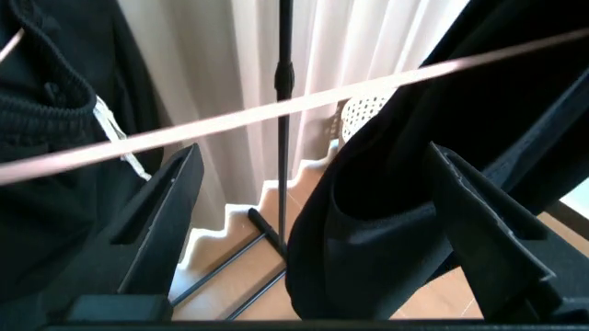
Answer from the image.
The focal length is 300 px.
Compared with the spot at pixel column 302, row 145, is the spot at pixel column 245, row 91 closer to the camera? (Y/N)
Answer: Y
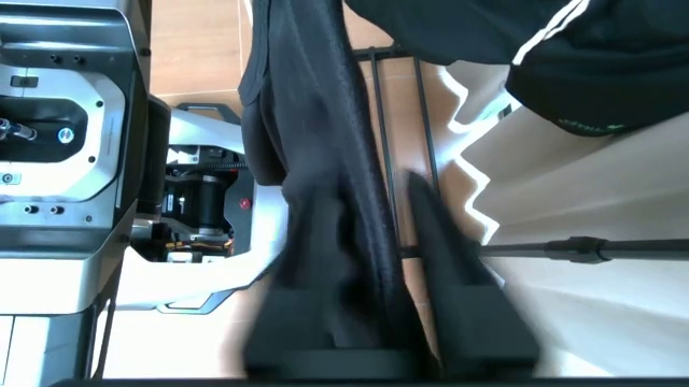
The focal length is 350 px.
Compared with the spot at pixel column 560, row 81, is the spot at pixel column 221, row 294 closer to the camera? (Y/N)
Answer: N
